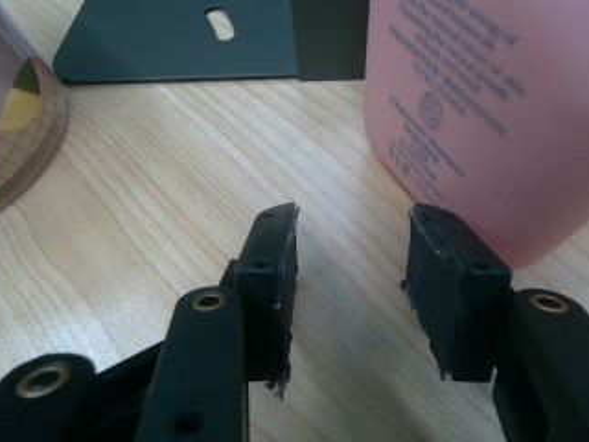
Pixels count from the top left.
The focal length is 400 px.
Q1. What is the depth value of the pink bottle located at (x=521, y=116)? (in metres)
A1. Somewhere near 0.062 metres.

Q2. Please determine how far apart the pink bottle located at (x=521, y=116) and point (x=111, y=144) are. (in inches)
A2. Roughly 5.2 inches.

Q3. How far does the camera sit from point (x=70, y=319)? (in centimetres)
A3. Looks like 11.3 centimetres.

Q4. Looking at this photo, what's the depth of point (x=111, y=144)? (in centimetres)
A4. I'd estimate 14.5 centimetres.

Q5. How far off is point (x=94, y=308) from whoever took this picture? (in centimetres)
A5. 11.4 centimetres from the camera.

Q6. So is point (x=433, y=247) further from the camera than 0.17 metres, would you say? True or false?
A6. False

